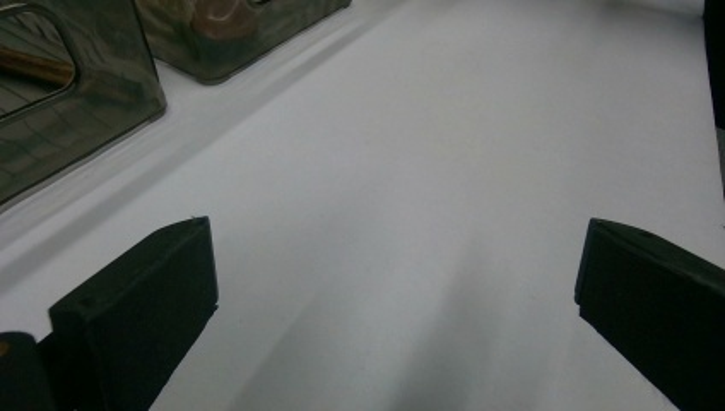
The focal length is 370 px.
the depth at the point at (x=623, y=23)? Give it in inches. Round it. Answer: About 13 inches
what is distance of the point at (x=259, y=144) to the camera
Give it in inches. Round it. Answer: About 7 inches
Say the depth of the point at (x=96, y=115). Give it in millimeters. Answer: About 155 millimeters
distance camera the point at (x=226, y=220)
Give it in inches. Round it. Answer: About 6 inches
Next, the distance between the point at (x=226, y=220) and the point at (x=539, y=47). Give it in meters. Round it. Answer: About 0.26 meters
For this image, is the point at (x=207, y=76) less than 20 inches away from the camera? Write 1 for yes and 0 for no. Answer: 1
